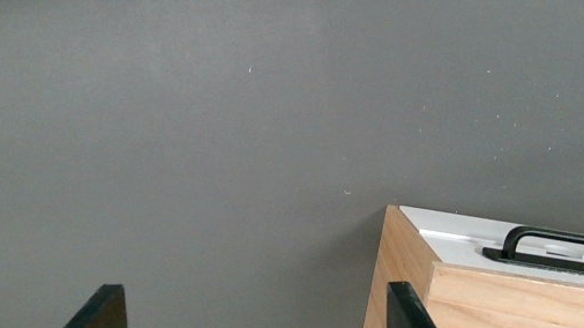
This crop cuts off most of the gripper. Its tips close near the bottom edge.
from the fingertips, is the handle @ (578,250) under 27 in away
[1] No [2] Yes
[2]
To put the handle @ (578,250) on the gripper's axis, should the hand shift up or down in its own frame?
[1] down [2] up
[1]
